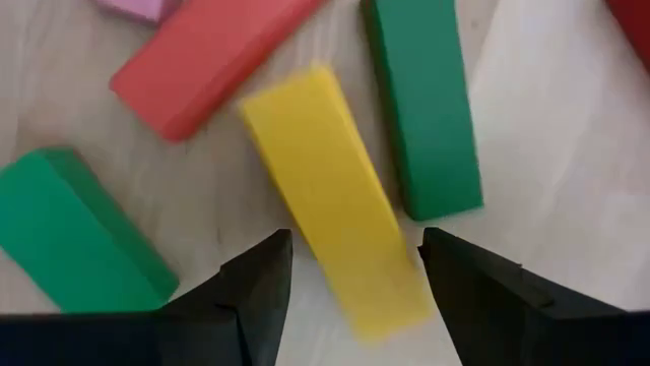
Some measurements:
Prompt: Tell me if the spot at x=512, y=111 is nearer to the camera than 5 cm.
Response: no

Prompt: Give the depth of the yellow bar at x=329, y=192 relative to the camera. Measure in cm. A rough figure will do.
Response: 10 cm from the camera.

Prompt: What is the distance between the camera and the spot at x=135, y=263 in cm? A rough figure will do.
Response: I'd say 10 cm.

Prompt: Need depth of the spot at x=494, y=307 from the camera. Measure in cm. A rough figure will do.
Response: Approximately 7 cm.

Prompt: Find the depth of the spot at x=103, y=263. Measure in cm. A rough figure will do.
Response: Roughly 10 cm from the viewpoint.

